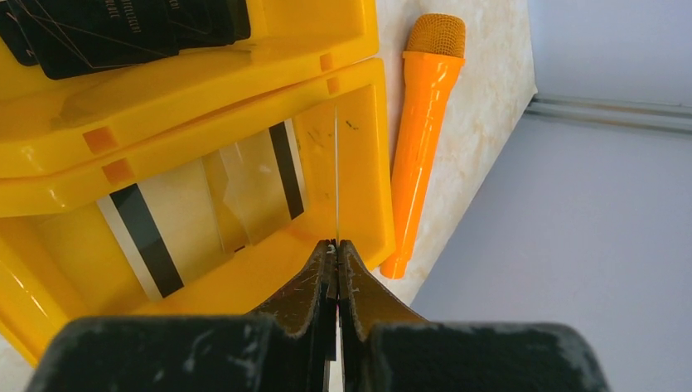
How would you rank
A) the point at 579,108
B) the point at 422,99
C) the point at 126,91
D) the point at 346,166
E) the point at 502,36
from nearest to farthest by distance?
1. the point at 126,91
2. the point at 346,166
3. the point at 422,99
4. the point at 502,36
5. the point at 579,108

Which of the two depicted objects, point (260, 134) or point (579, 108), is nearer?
point (260, 134)

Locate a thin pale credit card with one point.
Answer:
(336, 162)

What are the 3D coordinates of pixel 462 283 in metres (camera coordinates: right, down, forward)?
(0.159, 0.118, 0.484)

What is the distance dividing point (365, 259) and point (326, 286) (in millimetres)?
123

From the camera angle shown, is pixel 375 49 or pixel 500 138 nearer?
pixel 375 49

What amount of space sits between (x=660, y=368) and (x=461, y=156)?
0.945 feet

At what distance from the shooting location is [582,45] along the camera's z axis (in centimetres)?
46.5

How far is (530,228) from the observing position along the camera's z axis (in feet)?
1.585

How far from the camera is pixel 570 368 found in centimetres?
3.1

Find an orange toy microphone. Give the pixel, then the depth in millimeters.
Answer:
(420,121), 297 millimeters

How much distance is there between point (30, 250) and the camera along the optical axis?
0.445ft

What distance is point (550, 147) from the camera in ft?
1.759

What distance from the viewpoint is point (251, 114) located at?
5.17 inches

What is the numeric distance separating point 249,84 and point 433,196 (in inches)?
12.36

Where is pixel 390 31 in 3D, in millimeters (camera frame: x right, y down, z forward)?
(36, -131, 284)

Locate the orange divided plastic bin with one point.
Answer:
[201, 89]

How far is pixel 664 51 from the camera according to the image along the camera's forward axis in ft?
1.362

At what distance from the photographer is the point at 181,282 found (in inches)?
8.22

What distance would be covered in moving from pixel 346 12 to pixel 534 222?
0.429 metres
